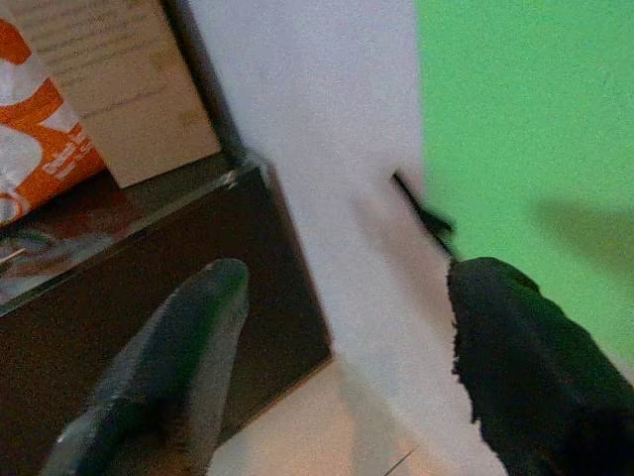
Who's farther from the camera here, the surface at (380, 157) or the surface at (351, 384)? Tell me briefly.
The surface at (351, 384), it's more distant.
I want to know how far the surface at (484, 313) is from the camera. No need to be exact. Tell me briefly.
I'd estimate 8 centimetres.
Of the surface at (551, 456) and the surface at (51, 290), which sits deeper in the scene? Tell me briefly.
The surface at (51, 290) is more distant.
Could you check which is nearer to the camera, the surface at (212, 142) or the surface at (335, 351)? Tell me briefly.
Should be the surface at (212, 142).
